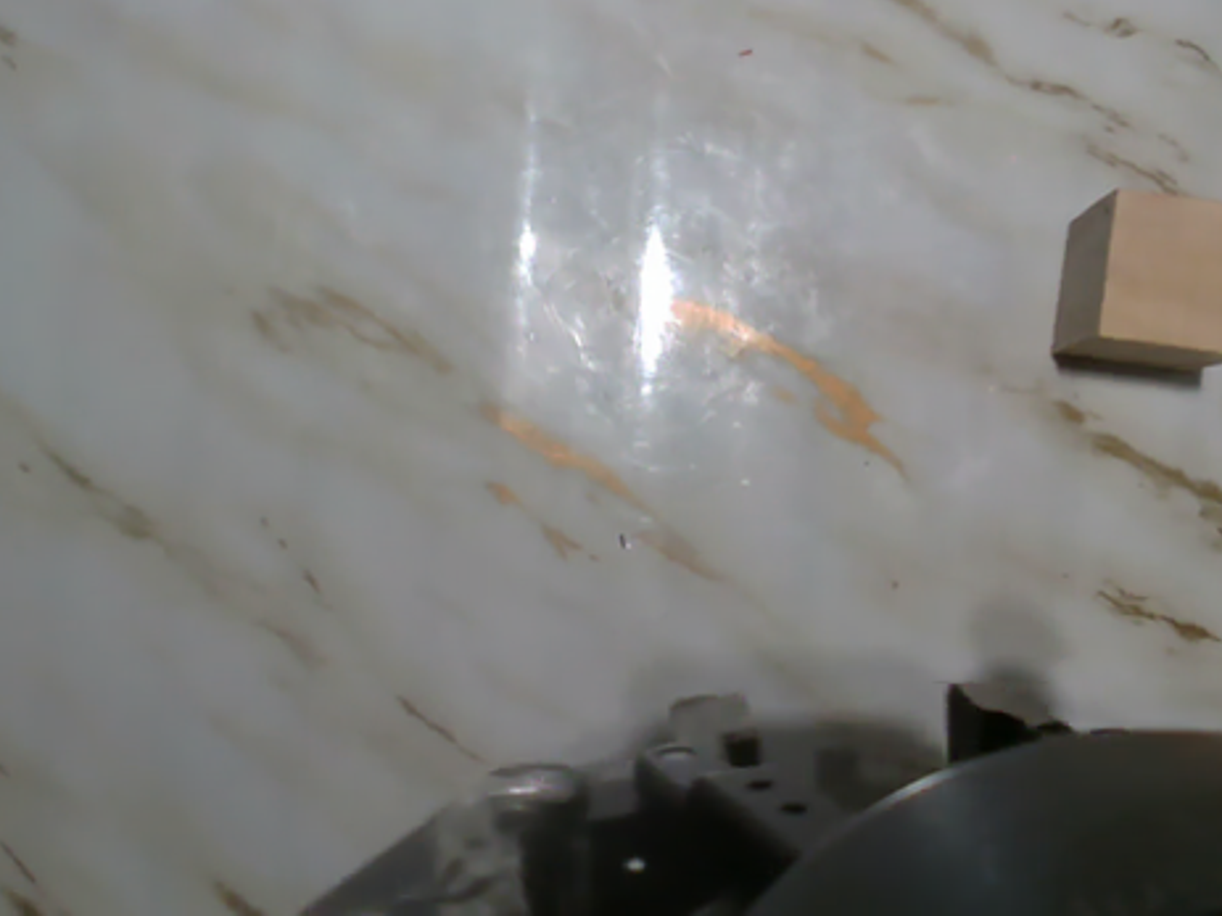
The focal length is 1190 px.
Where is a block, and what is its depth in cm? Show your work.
Location: (1162, 278)
Opposite edges: (1151, 366), (1172, 196)
Span in the image = √((1172 − 1151)² + (366 − 196)²) = 171 px
Actual span ≈ 5.7 cm
Depth = focal length × actual span ÷ span in the image = 1190 × 5.7 ÷ 171 = 39.7 cm
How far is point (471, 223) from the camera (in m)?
0.438
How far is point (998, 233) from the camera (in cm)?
43.6
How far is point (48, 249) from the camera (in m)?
0.438
